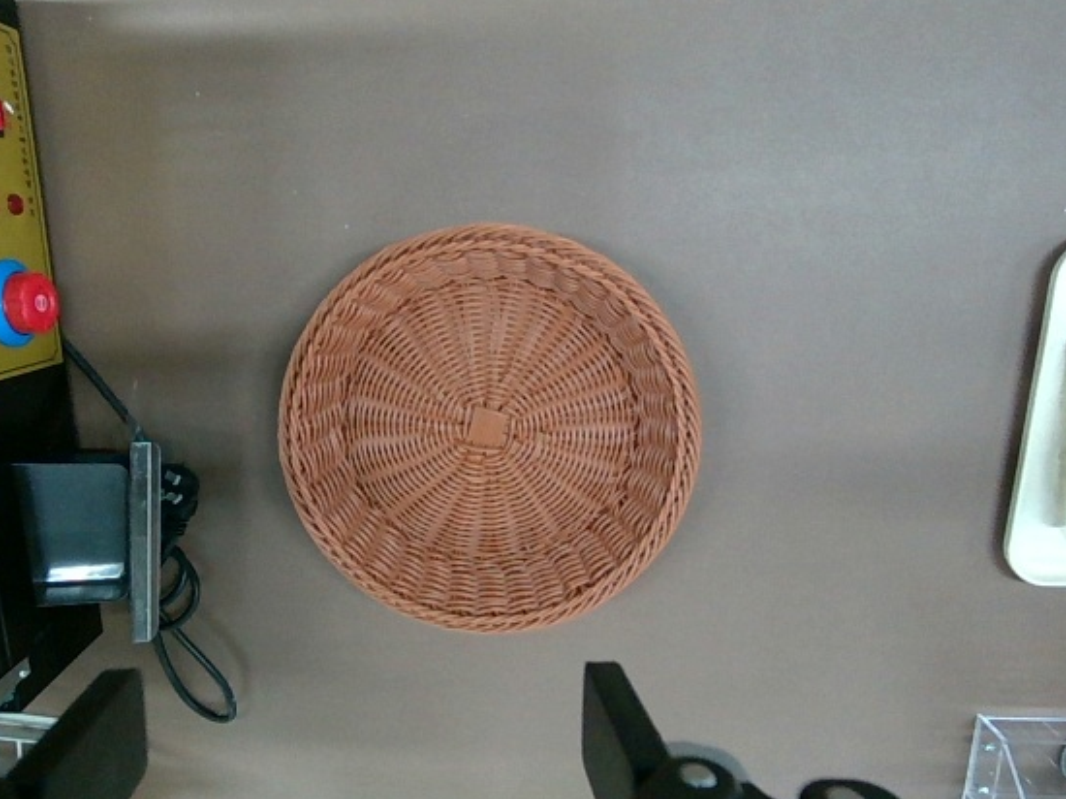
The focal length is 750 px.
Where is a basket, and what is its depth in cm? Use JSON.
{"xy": [489, 425], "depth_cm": 56.1}
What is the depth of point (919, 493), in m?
0.575
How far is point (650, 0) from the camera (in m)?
0.504
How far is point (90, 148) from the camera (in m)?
0.546
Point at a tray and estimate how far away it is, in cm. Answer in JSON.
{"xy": [1049, 503], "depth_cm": 56.8}
